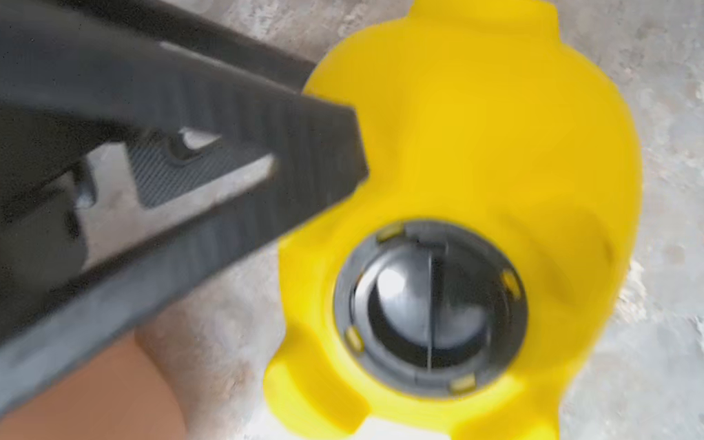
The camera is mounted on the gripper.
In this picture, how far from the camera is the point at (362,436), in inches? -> The depth is 9.1 inches.
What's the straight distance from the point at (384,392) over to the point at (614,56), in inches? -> The distance is about 5.8 inches.
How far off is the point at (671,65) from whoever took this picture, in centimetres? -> That's 16.1 centimetres.
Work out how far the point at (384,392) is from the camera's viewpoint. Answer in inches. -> That's 4.9 inches.
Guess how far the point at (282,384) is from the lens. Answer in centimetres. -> It's roughly 12.5 centimetres from the lens.
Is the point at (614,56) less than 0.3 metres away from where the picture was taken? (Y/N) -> Y
